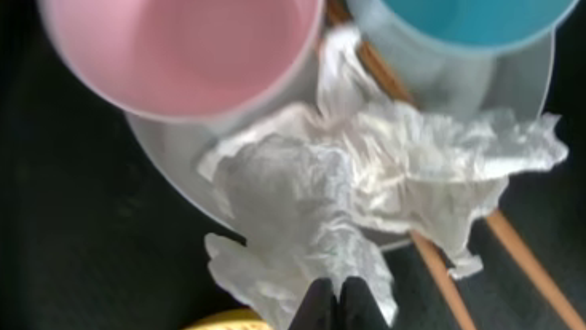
**Question:** depth from camera for the spot at pixel (553, 302)
**Answer:** approx. 206 millimeters

**Question:** What distance separates the crumpled napkin seen at (376, 179) from the camera?
**Answer:** approx. 199 millimeters

**Question:** Give the depth of the spot at pixel (192, 179) relative to the camera.
**Answer:** approx. 222 millimeters

**Question:** Where along the depth axis is the spot at pixel (144, 243), counting from the camera?
**Answer:** approx. 240 millimeters

**Question:** The plate seen at (540, 96) is how far from the camera?
**Answer:** approx. 215 millimeters

**Question:** Could you check which is nearer to the camera, the spot at pixel (377, 104) or the spot at pixel (27, 74)?
**Answer:** the spot at pixel (377, 104)

